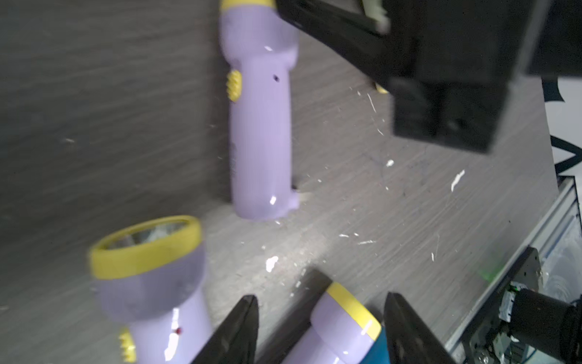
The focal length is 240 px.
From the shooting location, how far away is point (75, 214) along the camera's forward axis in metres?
0.14

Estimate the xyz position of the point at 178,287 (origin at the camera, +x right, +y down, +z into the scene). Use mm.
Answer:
(-52, 46, 124)

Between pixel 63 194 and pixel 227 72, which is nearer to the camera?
pixel 63 194

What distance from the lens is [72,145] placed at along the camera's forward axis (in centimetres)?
13.6

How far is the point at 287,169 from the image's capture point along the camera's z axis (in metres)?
0.15

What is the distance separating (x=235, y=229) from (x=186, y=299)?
50 millimetres

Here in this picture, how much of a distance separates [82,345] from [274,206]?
117 mm

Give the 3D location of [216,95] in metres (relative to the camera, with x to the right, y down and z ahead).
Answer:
(-0.047, -0.053, 0.163)

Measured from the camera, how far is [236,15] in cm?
13.0

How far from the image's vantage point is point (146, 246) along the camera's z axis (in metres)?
0.12

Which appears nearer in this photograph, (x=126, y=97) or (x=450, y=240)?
(x=126, y=97)

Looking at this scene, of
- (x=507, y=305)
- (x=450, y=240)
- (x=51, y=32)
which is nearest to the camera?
(x=51, y=32)

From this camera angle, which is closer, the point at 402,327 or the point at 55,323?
the point at 402,327

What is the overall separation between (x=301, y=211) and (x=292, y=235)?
1.8 cm

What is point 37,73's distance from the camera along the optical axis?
130mm

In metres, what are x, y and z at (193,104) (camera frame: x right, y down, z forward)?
(-0.059, -0.046, 0.157)

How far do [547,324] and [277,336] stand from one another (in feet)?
1.06

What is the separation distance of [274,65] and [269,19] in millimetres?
23

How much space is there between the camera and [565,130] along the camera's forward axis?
41.0 cm

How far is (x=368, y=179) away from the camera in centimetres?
21.5

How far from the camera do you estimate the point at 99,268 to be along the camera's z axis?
11.3 centimetres

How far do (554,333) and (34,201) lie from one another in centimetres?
46.6

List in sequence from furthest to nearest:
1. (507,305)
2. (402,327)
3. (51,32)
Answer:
(507,305), (51,32), (402,327)
